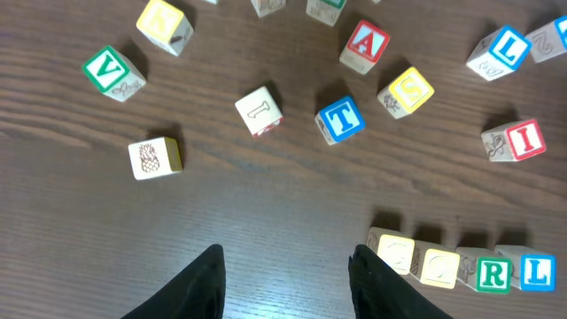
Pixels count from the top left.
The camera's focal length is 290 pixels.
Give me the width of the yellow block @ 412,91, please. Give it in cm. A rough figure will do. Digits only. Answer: 3
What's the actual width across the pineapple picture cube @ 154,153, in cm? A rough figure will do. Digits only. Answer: 4
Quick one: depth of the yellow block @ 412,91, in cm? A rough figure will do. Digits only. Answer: 24
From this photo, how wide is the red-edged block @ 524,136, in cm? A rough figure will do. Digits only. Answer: 3
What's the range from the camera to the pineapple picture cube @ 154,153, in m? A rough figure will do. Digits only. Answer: 0.23
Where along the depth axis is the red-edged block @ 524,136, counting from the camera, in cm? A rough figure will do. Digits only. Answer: 25
